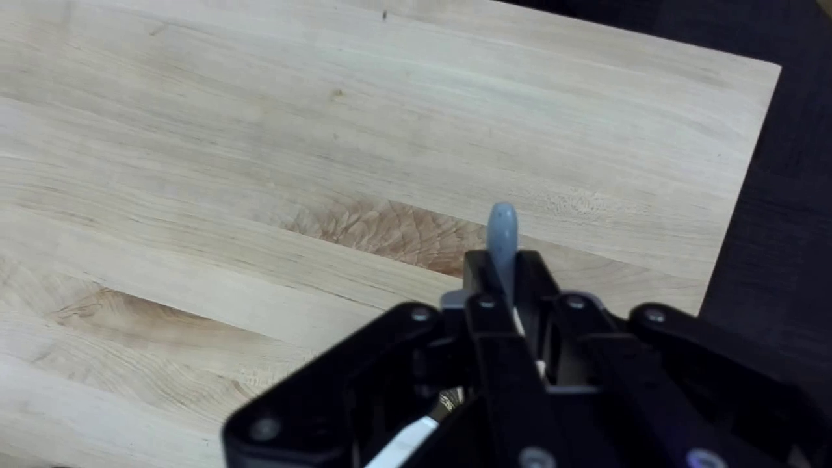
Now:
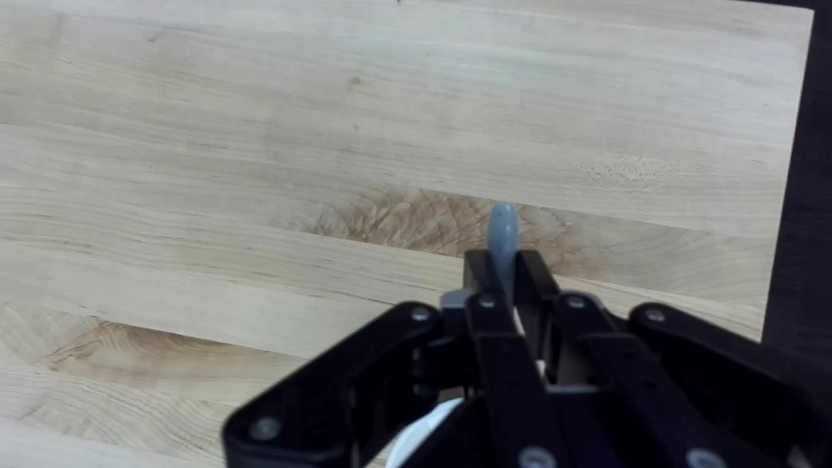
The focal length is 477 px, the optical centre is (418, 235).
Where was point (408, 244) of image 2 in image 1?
[374, 250]
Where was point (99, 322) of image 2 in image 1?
[100, 288]
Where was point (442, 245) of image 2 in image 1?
[404, 253]
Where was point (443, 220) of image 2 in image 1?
[407, 231]
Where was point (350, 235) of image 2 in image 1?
[322, 236]
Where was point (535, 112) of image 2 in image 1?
[501, 140]
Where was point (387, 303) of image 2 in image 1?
[351, 299]
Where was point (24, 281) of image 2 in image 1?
[36, 245]
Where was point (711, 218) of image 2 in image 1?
[651, 255]
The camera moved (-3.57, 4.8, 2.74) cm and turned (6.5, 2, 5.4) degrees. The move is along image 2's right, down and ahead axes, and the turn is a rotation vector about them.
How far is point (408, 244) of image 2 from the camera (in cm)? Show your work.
Same point in image 1: (374, 250)
Lens distortion: small
Without the rotation = (374, 250) rotated by (-6.5, -2, -5.4) degrees = (361, 310)
Shift in y = 310 - 244 = 66 px
Pixels from centre = 310 - 235 = 75 px
Depth = (focal length * move down - pixels from centre * move ahead) / shift = (477 * 4.8 - 75 * 2.74) / 66 = (2289.6 - 205.5) / 66 = 2084.1 / 66 = 31.6 cm
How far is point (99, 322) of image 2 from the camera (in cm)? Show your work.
Same point in image 1: (100, 288)
Lens distortion: small
Without the rotation = (100, 288) rotated by (-6.5, -2, -5.4) degrees = (77, 378)
Shift in y = 378 - 322 = 56 px
Pixels from centre = 378 - 235 = 143 px
Depth = (focal length * move down - pixels from centre * move ahead) / shift = (477 * 4.8 - 143 * 2.74) / 56 = (2289.6 - 391.82) / 56 = 1897.78 / 56 = 33.9 cm
